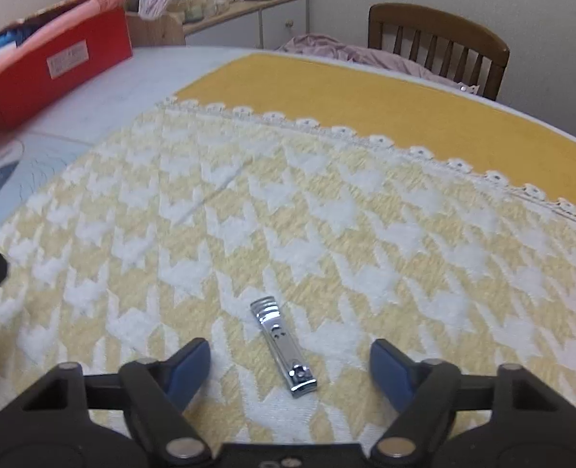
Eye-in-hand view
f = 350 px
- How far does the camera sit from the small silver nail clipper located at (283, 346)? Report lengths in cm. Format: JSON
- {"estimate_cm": 16.6}
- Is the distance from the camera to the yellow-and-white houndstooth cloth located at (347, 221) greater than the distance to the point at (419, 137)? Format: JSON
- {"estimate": false}
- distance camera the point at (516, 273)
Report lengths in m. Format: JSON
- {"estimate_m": 0.195}
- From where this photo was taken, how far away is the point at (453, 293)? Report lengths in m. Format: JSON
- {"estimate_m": 0.187}
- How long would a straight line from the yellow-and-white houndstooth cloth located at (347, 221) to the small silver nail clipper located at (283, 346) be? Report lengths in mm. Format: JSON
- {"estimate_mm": 98}
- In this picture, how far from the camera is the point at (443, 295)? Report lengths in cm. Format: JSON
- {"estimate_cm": 18.7}
